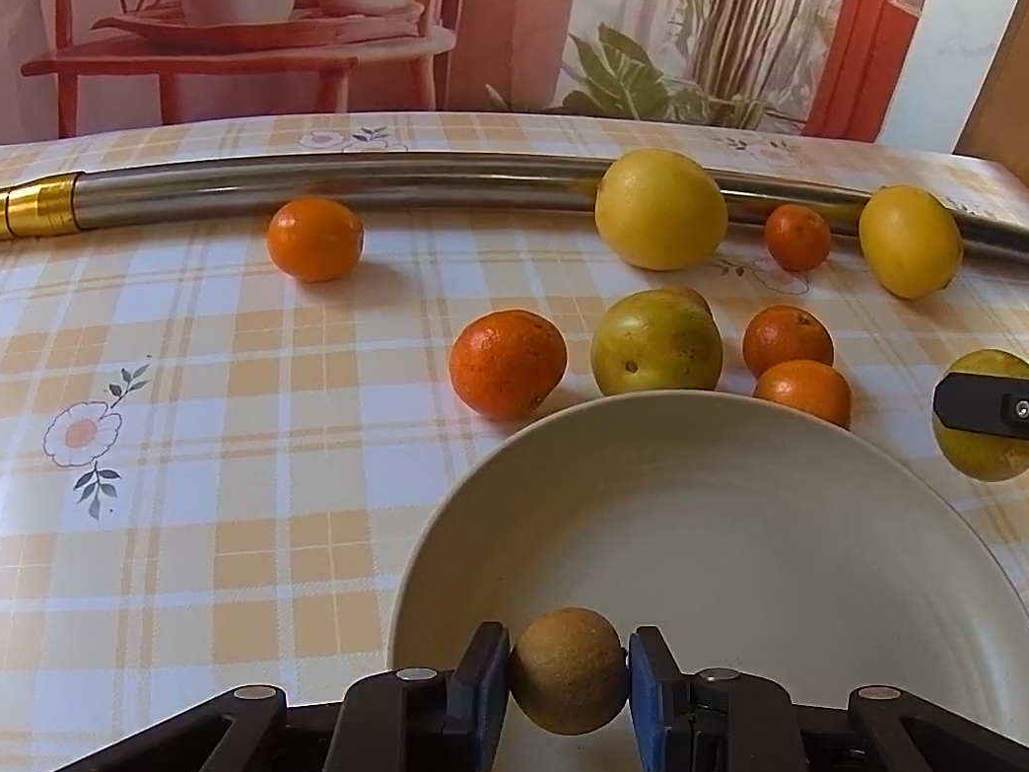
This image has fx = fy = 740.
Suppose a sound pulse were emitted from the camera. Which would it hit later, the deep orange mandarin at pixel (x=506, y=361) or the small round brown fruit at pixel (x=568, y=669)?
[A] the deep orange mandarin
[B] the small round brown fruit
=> A
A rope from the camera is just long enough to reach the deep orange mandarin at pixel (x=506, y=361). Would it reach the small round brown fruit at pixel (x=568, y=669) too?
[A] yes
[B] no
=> A
